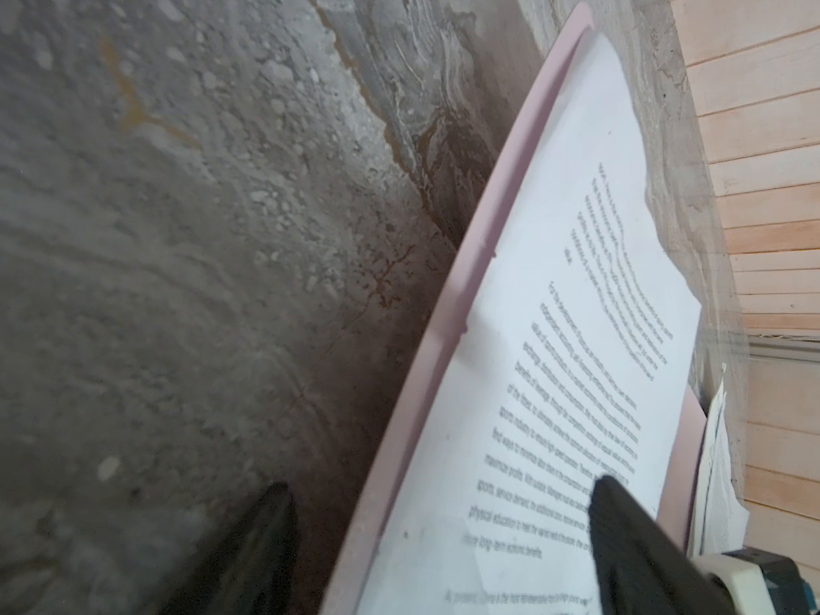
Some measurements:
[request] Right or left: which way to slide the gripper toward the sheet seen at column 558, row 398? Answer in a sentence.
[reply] To line up with the sheet seen at column 558, row 398, the gripper must shift right.
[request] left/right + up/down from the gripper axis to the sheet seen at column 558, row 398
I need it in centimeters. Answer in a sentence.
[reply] Aligning the claw with the sheet seen at column 558, row 398 in the gripper's own frame takes 4.2 cm right and 2.4 cm down.
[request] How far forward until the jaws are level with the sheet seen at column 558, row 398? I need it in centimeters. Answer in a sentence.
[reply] The sheet seen at column 558, row 398 lies ahead of the gripper tips, along the gripper axis, by 5.4 cm.
